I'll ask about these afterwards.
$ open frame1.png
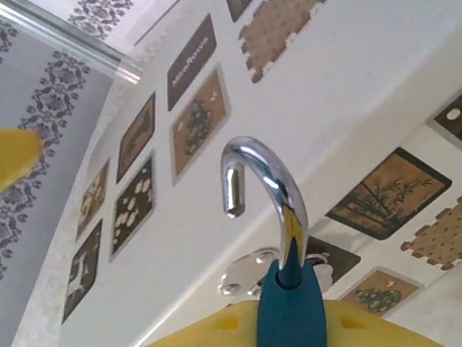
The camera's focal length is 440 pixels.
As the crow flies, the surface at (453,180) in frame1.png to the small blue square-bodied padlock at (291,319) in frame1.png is 7.3 centimeters.
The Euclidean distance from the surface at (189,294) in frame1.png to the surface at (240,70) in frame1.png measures 7.7 centimeters.
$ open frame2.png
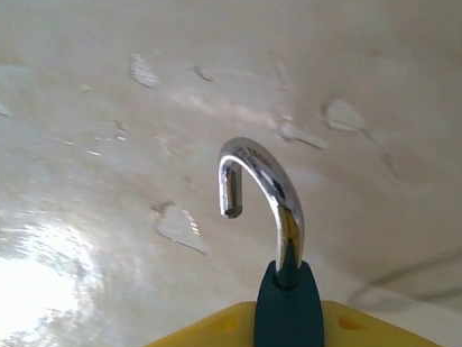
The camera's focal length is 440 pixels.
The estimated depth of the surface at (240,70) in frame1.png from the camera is 15.5 centimeters.
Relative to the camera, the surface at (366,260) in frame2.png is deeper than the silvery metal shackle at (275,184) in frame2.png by 2.5 centimeters.
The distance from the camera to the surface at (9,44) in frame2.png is 11.9 centimeters.
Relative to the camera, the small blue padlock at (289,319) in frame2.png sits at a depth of 7.5 centimeters.
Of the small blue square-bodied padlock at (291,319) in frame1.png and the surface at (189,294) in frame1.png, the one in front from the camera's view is the small blue square-bodied padlock at (291,319) in frame1.png.
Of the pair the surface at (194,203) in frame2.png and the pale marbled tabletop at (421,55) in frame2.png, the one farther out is the surface at (194,203) in frame2.png.
